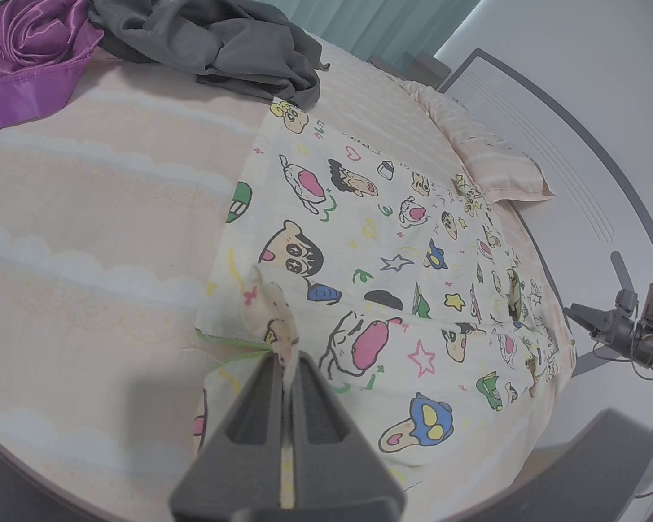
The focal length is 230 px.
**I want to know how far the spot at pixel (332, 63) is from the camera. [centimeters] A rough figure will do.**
About 51 centimeters from the camera.

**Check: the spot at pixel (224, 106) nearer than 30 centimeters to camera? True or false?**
True

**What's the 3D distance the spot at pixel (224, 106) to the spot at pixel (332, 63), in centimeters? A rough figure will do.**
Around 53 centimeters, point to point.

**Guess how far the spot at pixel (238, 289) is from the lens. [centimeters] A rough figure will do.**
11 centimeters, roughly.

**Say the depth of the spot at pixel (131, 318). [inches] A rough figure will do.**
Close to 3 inches.

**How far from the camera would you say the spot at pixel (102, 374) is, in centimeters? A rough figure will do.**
Roughly 6 centimeters from the viewpoint.

